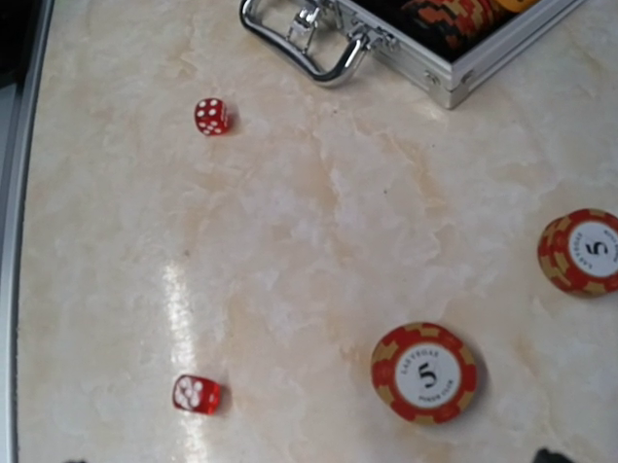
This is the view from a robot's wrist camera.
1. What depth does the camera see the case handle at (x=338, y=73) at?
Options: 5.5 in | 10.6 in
10.6 in
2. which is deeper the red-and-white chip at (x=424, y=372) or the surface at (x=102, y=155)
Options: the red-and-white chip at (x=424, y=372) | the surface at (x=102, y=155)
the surface at (x=102, y=155)
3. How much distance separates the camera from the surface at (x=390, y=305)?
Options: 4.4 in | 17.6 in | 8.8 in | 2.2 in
8.8 in
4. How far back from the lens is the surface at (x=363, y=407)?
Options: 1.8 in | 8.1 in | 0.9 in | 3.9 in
8.1 in
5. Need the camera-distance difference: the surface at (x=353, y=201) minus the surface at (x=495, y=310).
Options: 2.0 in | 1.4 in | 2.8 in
1.4 in
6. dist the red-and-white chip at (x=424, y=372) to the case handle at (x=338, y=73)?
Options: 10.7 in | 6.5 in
6.5 in
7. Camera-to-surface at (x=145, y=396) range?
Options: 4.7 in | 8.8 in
8.8 in
